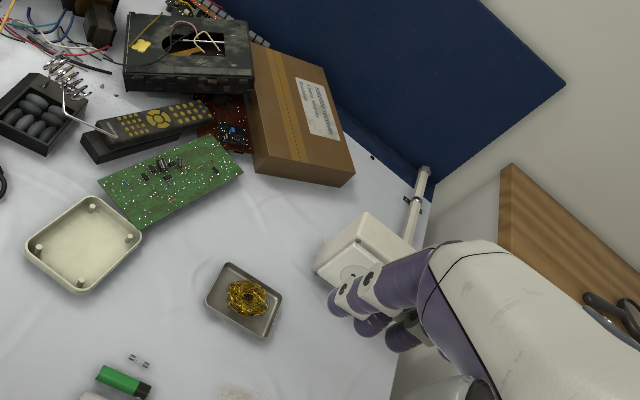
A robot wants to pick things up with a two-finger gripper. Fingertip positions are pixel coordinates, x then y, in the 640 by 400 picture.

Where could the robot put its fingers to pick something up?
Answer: [[224, 279], [262, 325]]

